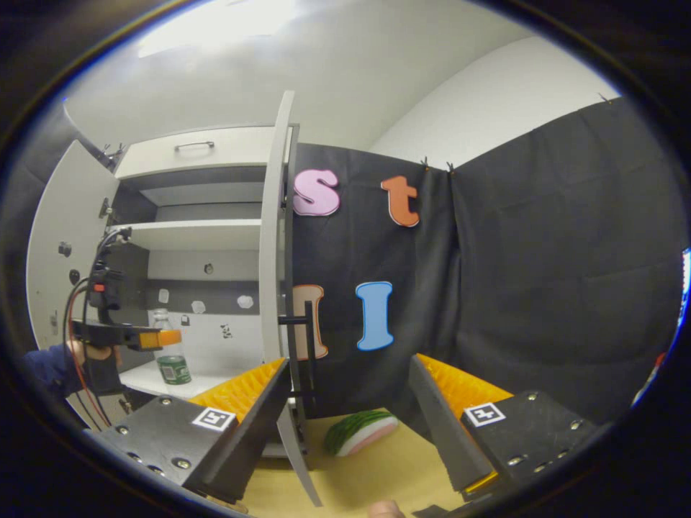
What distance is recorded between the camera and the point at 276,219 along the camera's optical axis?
0.230m

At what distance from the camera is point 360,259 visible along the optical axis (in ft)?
2.889

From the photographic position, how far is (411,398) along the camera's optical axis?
2.892 ft

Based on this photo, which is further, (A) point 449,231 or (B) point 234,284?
(A) point 449,231

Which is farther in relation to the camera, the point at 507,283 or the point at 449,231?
the point at 449,231

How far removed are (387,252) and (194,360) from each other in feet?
2.796

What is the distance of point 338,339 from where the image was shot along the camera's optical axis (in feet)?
2.682

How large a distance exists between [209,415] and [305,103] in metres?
2.299

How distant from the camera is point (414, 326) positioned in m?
0.913

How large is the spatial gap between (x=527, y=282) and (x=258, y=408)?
3.054 feet

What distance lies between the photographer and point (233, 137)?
0.457 metres

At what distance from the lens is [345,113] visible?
179.8cm

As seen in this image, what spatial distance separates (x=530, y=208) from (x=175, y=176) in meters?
1.165

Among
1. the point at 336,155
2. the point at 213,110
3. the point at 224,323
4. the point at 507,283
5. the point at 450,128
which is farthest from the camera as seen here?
the point at 213,110

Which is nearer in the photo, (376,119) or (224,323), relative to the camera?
(224,323)

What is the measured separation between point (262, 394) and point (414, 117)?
2.199 m

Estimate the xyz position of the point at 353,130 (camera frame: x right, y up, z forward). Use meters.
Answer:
(0.075, 1.531, 2.080)

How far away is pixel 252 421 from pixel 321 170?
972 millimetres

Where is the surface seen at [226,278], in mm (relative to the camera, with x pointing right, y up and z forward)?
(-380, -70, 665)

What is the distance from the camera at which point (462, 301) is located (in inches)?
37.61

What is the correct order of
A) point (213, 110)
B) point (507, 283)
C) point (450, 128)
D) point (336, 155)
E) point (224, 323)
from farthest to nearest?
point (213, 110) → point (450, 128) → point (336, 155) → point (507, 283) → point (224, 323)

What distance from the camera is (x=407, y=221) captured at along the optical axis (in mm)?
964

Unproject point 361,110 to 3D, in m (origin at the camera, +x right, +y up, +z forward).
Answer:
(0.147, 1.590, 1.753)
